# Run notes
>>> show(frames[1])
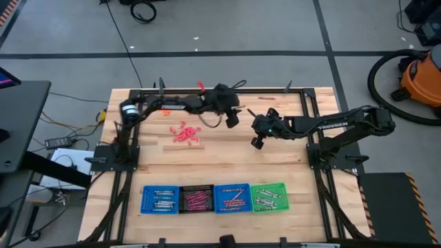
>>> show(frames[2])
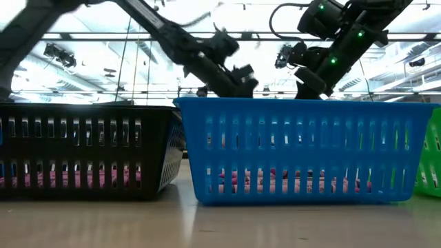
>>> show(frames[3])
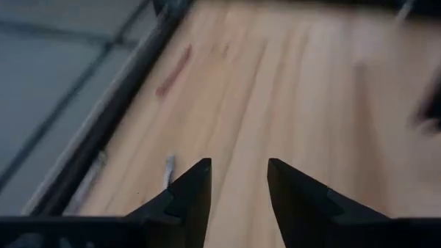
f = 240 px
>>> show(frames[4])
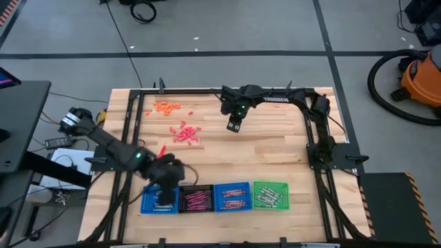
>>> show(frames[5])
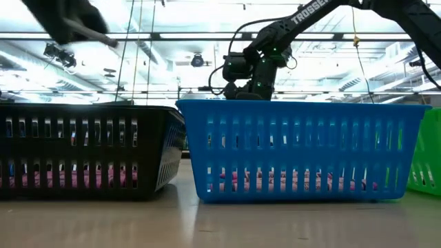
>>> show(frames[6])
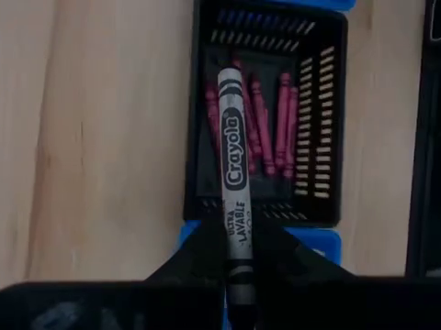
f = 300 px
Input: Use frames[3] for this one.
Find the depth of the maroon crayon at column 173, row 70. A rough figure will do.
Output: 13 inches
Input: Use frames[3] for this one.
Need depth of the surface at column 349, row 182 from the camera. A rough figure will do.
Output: 9 inches
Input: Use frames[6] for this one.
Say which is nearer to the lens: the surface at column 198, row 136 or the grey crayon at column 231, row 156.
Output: the grey crayon at column 231, row 156
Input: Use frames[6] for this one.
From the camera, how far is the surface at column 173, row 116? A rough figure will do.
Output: 10 inches
